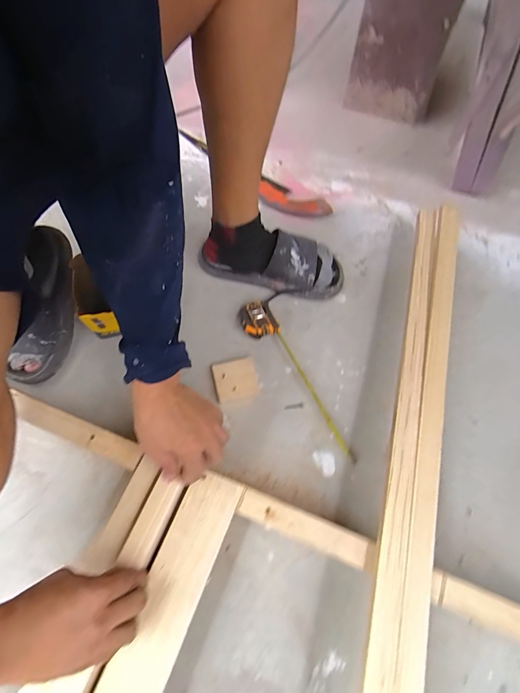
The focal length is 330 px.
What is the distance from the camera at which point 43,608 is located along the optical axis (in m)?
0.311

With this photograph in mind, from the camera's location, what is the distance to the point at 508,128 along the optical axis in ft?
1.945

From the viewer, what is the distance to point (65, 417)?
0.485 m

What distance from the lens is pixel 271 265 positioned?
59.6cm

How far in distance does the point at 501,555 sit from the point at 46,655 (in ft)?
1.818

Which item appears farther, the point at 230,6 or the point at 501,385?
the point at 501,385

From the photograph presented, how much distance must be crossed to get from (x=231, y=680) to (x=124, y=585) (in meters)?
0.210

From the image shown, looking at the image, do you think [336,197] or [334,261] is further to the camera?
[336,197]

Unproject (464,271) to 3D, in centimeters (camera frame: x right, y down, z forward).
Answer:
(42.4, -15.6, 68.1)

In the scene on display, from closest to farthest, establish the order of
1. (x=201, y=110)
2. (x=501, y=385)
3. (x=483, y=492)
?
1. (x=201, y=110)
2. (x=483, y=492)
3. (x=501, y=385)

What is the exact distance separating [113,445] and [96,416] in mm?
94

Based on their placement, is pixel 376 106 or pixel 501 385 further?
pixel 376 106

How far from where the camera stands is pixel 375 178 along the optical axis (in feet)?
2.559

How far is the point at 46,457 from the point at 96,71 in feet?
1.725

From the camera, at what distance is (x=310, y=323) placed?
2.065ft

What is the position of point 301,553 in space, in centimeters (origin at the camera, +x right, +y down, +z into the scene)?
(5.9, 29.5, 46.7)

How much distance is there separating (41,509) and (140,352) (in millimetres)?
349

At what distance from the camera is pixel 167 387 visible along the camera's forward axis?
39.3 cm

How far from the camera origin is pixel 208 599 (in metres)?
0.452

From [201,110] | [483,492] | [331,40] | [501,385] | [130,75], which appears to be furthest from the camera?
[331,40]

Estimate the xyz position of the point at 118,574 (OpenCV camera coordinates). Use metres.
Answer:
(-0.158, 0.254, 0.366)

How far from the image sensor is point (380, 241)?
68.2 centimetres

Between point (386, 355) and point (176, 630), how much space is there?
0.522 metres
